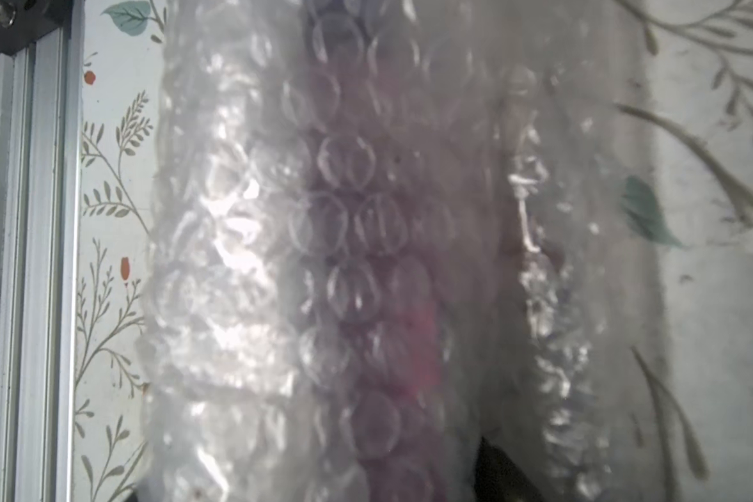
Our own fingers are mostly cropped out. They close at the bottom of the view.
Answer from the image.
lateral move to align with the bubble wrap @ (317, 43) (centimetres) ... left: 0.4
forward fingertip travel left to the bubble wrap @ (317, 43) (centimetres) ... 1.4
